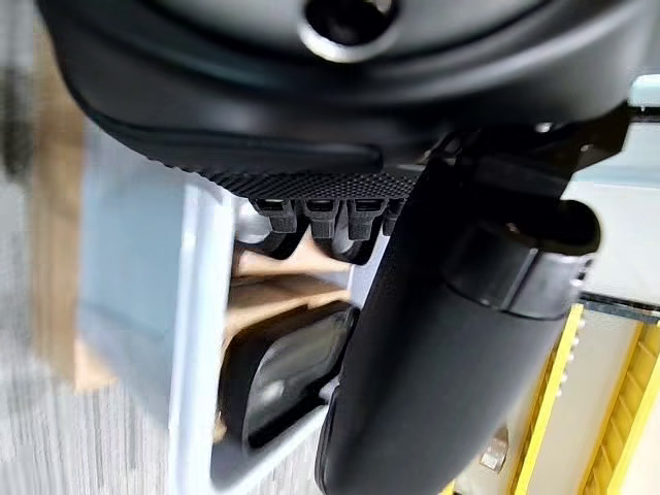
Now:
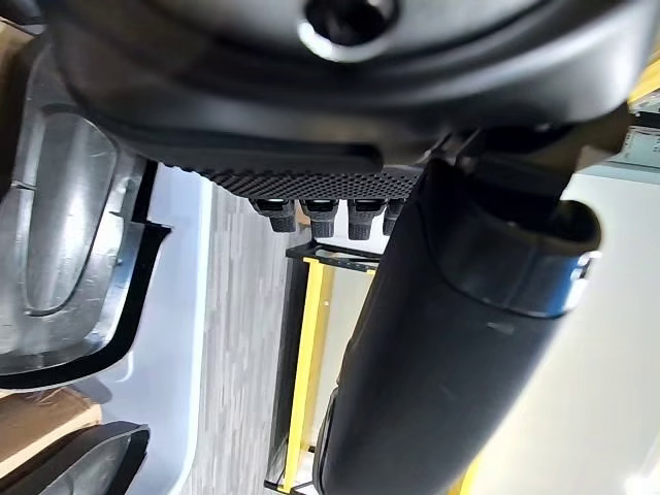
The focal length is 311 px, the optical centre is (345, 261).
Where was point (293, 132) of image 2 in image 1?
on the gripper
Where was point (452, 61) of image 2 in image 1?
on the gripper
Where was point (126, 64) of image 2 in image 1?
on the gripper
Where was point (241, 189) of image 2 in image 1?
on the gripper
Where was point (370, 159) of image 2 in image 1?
on the gripper
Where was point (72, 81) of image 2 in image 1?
on the gripper
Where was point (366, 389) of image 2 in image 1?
on the gripper
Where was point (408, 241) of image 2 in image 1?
on the gripper
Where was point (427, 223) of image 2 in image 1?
on the gripper
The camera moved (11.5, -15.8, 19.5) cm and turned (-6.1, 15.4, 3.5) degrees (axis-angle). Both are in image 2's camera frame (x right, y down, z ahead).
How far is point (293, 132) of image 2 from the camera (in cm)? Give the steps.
Same point in image 1: it moves with the camera, so can't triangulate
Depth by eye: about 5.8 cm
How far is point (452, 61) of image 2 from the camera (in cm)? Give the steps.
Same point in image 1: it moves with the camera, so can't triangulate
Depth by eye: about 4.6 cm
